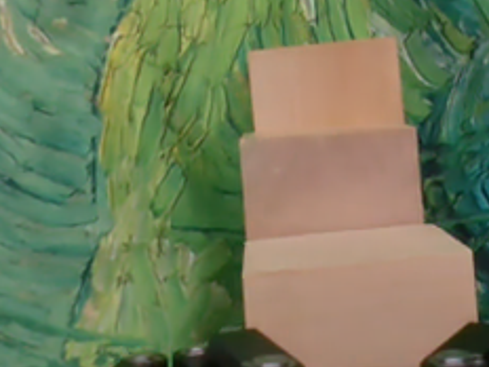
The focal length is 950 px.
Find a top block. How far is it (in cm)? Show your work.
Position in the image: (323, 85)
Opposite edges: (251, 95), (400, 81)
Apparent size = √((400 − 251)² + (95 − 81)²) = 150 px
Real size ≈ 5.6 cm
Distance from the camera = focal length × real size ÷ apparent size = 950 × 5.6 ÷ 150 = 35.5 cm
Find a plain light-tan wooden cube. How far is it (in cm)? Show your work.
Position in the image: (327, 182)
Opposite edges: (243, 188), (419, 176)
Apparent size = √((419 − 243)² + (188 − 176)²) = 176 px
Real size ≈ 5.5 cm
Distance from the camera = focal length × real size ÷ apparent size = 950 × 5.5 ÷ 176 = 29.7 cm
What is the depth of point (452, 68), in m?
0.42
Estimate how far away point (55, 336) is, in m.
0.40
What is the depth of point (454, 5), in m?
0.41
